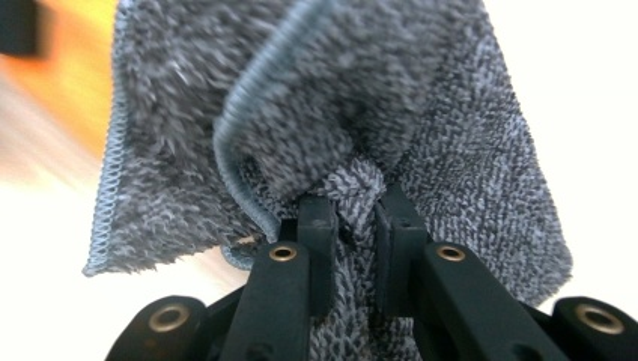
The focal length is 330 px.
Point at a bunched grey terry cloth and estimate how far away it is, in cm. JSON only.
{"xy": [361, 113], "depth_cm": 8.8}
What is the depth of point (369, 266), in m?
0.087
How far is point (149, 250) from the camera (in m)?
0.098
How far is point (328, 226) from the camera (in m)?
0.077
